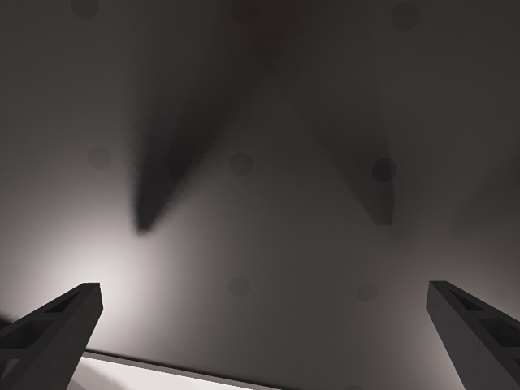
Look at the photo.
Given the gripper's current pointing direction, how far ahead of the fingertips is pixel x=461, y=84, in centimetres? 2
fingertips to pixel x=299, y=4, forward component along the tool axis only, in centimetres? 2
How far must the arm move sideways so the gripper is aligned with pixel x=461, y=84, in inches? 2 to the right
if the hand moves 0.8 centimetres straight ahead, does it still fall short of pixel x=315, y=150 Yep.
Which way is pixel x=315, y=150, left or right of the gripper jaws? right
